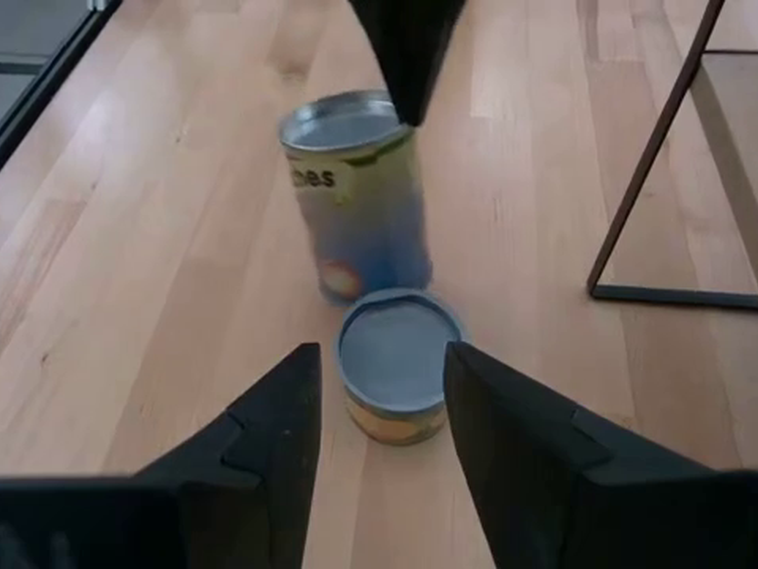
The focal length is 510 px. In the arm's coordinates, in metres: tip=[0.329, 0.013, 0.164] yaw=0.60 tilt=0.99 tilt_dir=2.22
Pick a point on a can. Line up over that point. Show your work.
Can: at (348, 141)
Spot straight below the gripper: (390, 531)
Offset right in the image ≈ -0.012 m
Offset up in the image ≈ 0.154 m
Image right, in the arm's axes = (cos(yaw), sin(yaw)) = (cos(0.60), sin(0.60)) = (0.825, 0.565)
Image up, in the arm's axes = (-sin(yaw), cos(yaw)) = (-0.565, 0.825)
Move = offset right * image right + offset up * image up = -0.012 * (0.825, 0.565) + 0.154 * (-0.565, 0.825) = (-0.097, 0.120) m
New position = tip + move = (0.329, 0.013) + (-0.097, 0.120) = (0.232, 0.133) m
Length of the move = sqrt((-0.097)^2 + 0.120^2) = 0.154 m
Lined up to begin with (within 0.02 m)? 0.154 >= 0.02, so no
